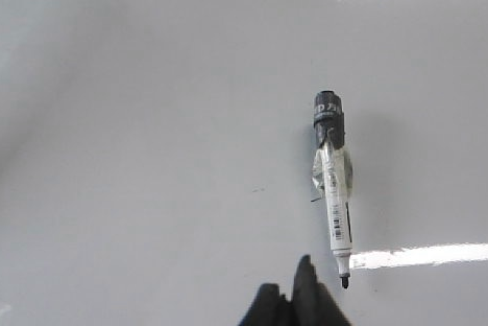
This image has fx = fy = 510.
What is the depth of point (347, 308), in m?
0.35
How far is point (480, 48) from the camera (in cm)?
39.1
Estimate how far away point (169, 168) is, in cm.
38.0
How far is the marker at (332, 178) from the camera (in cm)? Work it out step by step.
Real size: about 11.0 cm
Edges: (332, 91), (332, 251)
Apparent size = 251 - 91 = 160 px
Depth = focal length * real size / apparent size = 510 * 11.0 / 160 = 35.1 cm
